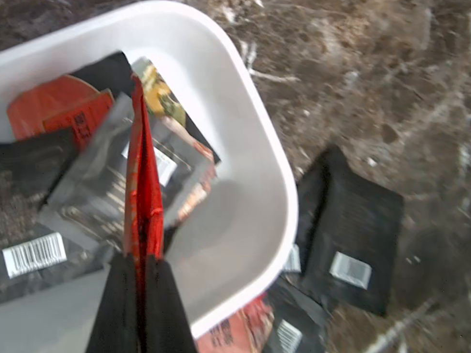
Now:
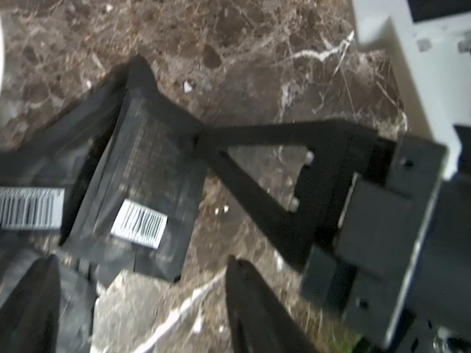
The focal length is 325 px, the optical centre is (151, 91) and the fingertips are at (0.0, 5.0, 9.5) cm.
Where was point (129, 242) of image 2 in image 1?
[345, 283]
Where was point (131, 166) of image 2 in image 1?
[340, 229]
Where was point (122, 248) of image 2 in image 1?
[340, 286]
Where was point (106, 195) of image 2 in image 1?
[325, 249]
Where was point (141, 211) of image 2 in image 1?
[350, 261]
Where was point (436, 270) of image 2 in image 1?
out of view
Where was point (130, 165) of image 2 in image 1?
[339, 228]
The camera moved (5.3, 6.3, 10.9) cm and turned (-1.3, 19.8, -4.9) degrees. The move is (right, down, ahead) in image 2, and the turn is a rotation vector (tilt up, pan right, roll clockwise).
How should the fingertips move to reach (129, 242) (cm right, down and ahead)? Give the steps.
Match in image 1: (345, 283)
Lens distortion: small
Without the rotation = (345, 283) rotated by (1.3, -19.8, 4.9) degrees = (199, 261)
Shift in x = 199 - 129 = 70 px
Pixels from centre = 199 - 151 = 48 px
Depth = (focal length * move right - pixels from centre * move ahead) / shift = (325 * 5.3 - 48 * 10.9) / 70 = (1722.5 - 523.2) / 70 = 1199.3 / 70 = 17.1 cm
Right of the camera ≈ -1.2 cm
Down from the camera ≈ 7.5 cm
From the fingertips = (right, down, depth) - fingertips = (-1.2, 7.5, 17.1) - (0.0, 5.0, 9.5) = (-1.2, 2.5, 7.6) cm
If I closed now, would that point be between the fingertips? no
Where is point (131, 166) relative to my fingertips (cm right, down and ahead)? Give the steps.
Match in image 1: (340, 229)
Lens distortion: small
Without the rotation = (340, 229) rotated by (1.3, -19.8, 4.9) degrees = (200, 214)
Shift in x = 200 - 131 = 69 px
Pixels from centre = 200 - 151 = 49 px
Depth = (focal length * move right - pixels from centre * move ahead) / shift = (325 * 5.3 - 49 * 10.9) / 69 = (1722.5 - 534.1) / 69 = 1188.4 / 69 = 17.2 cm
Right of the camera ≈ -1.1 cm
Down from the camera ≈ 3.7 cm
From the fingertips = (right, down, depth) - fingertips = (-1.1, 3.7, 17.2) - (0.0, 5.0, 9.5) = (-1.1, -1.3, 7.7) cm
If I closed now, would that point be between the fingertips? no
